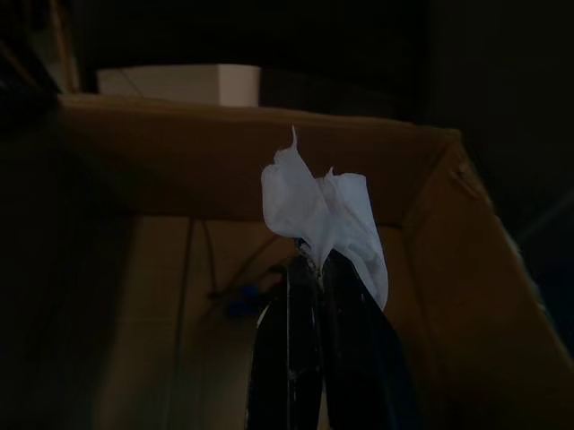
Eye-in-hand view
* **point (523, 305) observed depth (millimetres):** 276
* **the white tissue at pixel (325, 219) observed depth (millimetres):** 115
* **point (292, 305) observed depth (millimetres):** 78
